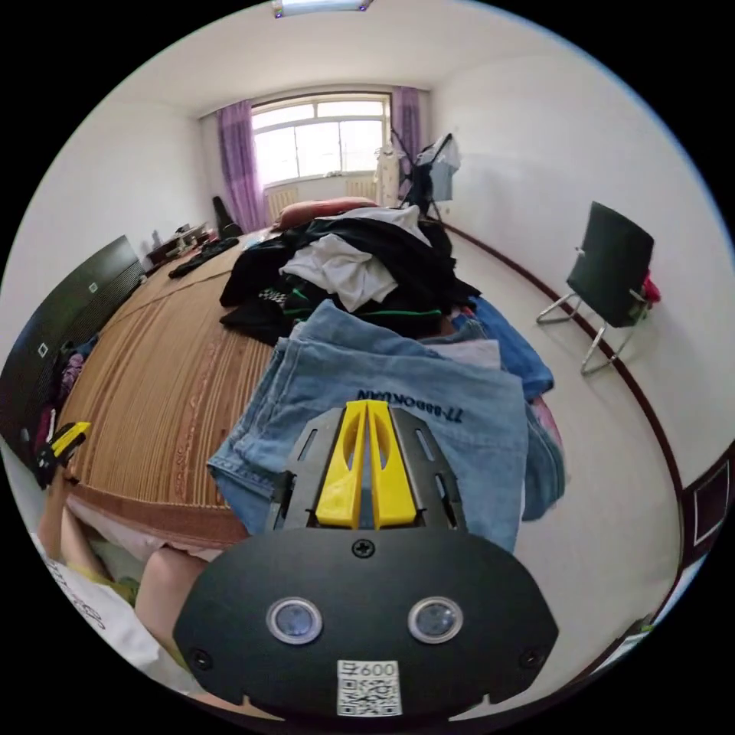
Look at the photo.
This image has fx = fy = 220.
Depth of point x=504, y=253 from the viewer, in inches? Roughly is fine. About 81 inches
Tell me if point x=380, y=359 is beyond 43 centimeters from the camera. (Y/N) N
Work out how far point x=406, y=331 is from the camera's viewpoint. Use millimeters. About 429 millimeters
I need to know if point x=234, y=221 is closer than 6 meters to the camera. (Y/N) Y
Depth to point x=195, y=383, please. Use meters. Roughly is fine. About 0.40 meters
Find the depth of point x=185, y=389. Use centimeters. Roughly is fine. About 39 centimeters
